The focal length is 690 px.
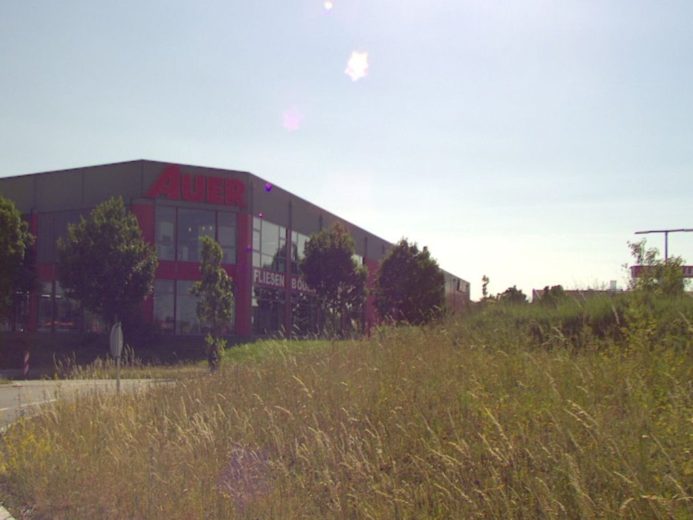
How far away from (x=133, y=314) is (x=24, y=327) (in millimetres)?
12106

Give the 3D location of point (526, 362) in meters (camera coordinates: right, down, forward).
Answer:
(1.99, 1.14, 8.22)

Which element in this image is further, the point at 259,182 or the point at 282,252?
the point at 282,252

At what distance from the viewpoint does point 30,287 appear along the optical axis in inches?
1412

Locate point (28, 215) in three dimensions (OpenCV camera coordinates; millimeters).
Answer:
(-21436, -3035, 43809)

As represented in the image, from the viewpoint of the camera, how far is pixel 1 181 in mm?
44920

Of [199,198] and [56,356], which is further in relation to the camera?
[199,198]

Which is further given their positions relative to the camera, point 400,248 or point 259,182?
point 400,248

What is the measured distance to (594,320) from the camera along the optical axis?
9.64 meters

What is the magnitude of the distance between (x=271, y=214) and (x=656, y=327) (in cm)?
4156

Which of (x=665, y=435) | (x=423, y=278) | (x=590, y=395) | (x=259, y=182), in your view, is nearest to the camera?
(x=665, y=435)

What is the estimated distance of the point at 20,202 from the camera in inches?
1747

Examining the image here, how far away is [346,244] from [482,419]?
34.5m

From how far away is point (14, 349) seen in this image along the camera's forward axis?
3833 cm

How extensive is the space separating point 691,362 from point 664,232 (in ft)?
101

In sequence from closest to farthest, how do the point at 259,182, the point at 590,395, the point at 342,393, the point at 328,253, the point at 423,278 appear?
the point at 590,395
the point at 342,393
the point at 328,253
the point at 259,182
the point at 423,278

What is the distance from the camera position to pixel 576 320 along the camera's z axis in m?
10.1

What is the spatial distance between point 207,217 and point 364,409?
47.8 metres

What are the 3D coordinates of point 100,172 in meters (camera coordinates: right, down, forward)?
(-15.72, -5.54, 42.35)

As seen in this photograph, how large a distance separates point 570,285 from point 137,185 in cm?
3504

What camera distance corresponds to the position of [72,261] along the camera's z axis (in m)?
34.6

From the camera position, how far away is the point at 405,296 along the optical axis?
60.1m

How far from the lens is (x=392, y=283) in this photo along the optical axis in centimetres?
6107
